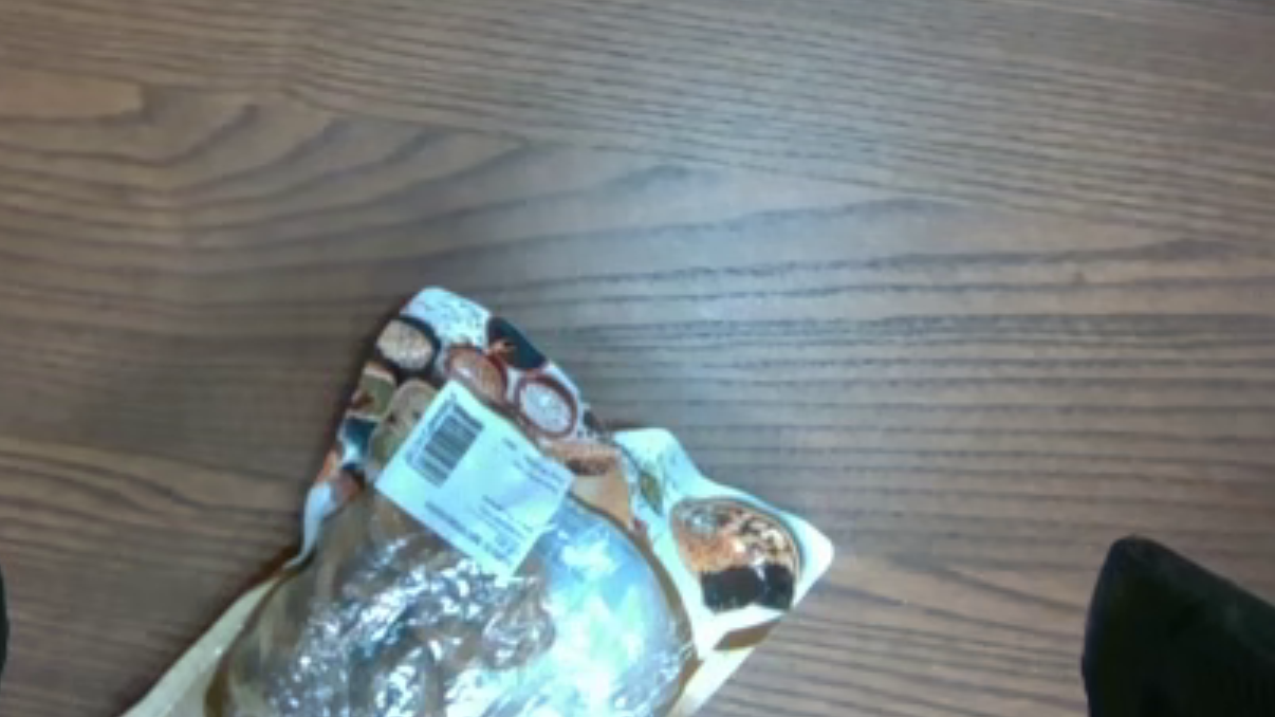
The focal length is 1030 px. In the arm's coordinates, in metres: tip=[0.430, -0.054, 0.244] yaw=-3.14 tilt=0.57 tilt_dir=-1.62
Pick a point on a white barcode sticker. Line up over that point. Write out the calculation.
White barcode sticker: at (467, 477)
Going straight down, the gripper lands at: (506, 422)
Offset right in the image: about -0.011 m
Offset up in the image: about -0.017 m
Image right, in the arm's axes = (cos(yaw), sin(yaw)) = (cos(-3.14), sin(-3.14)) = (-1.000, -0.002)
Image up, in the arm's axes = (-sin(yaw), cos(yaw)) = (0.002, -1.000)
Move = offset right * image right + offset up * image up = -0.011 * (-1.000, -0.002) + (-0.017) * (0.002, -1.000) = (0.011, 0.017) m
New position = tip + move = (0.430, -0.054) + (0.011, 0.017) = (0.441, -0.037) m
Length of the move = sqrt(0.011^2 + 0.017^2) = 0.02025 m
Lined up before the move (within 0.02 m)? 0.02025 >= 0.02, so no
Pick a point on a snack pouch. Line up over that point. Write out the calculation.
Snack pouch: at (531, 591)
Going straight down, the gripper lands at: (506, 422)
Offset right in the image: about 0.008 m
Offset up in the image: about -0.049 m
Image right, in the arm's axes = (cos(yaw), sin(yaw)) = (cos(-3.14), sin(-3.14)) = (-1.000, -0.002)
Image up, in the arm's axes = (-sin(yaw), cos(yaw)) = (0.002, -1.000)
Move = offset right * image right + offset up * image up = 0.008 * (-1.000, -0.002) + (-0.049) * (0.002, -1.000) = (-0.008, 0.049) m
New position = tip + move = (0.430, -0.054) + (-0.008, 0.049) = (0.422, -0.005) m
Length of the move = sqrt((-0.008)^2 + 0.049^2) = 0.050 m
Lined up before the move (within 0.02 m)? 0.050 >= 0.02, so no
